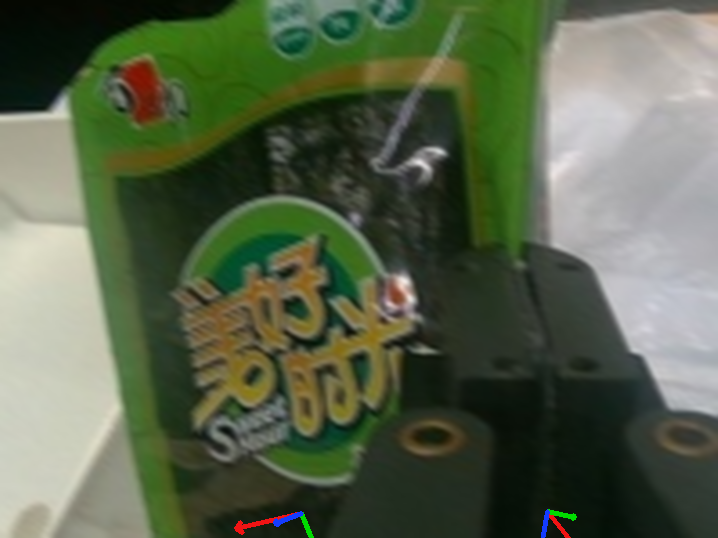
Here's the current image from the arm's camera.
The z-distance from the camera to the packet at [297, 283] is 13.7 cm.
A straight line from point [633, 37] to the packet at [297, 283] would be 18.6 cm long.
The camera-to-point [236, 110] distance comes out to 14.3 cm.
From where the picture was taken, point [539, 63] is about 11.0 cm away.
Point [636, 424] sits 7.1 cm from the camera.
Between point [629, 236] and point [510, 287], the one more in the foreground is point [510, 287].
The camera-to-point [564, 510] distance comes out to 7.8 cm.
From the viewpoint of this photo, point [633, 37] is 26.5 cm away.
